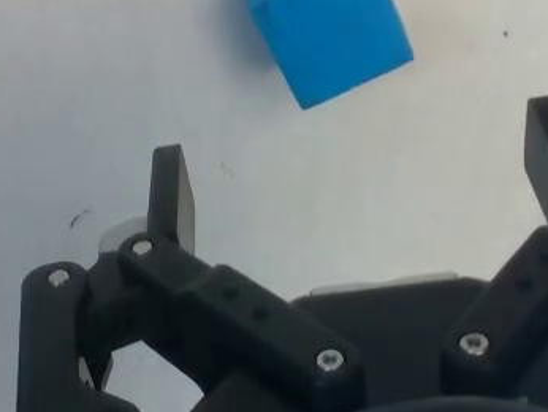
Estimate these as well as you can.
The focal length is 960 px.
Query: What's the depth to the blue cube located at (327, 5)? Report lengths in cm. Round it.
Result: around 37 cm
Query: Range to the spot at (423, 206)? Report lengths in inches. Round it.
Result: around 19 in
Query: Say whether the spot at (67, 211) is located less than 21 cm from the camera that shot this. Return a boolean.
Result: false
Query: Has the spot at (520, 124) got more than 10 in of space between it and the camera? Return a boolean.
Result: true
